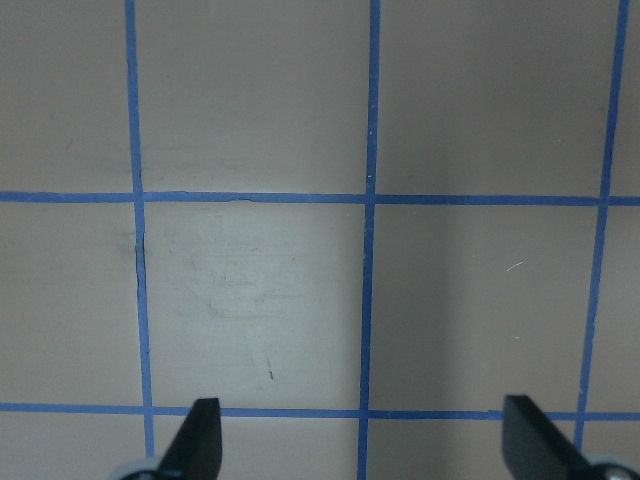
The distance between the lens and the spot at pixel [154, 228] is 48.5 centimeters.
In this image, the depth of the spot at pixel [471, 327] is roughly 49.8 centimeters.
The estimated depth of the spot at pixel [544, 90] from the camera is 46.1 centimeters.
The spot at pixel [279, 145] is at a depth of 47.2 centimeters.
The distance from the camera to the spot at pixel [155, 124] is 47.0 centimeters.
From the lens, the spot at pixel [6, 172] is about 47.8 centimeters away.
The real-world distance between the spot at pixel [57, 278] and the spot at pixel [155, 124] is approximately 19.7 centimeters.
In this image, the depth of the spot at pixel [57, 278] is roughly 49.4 centimeters.
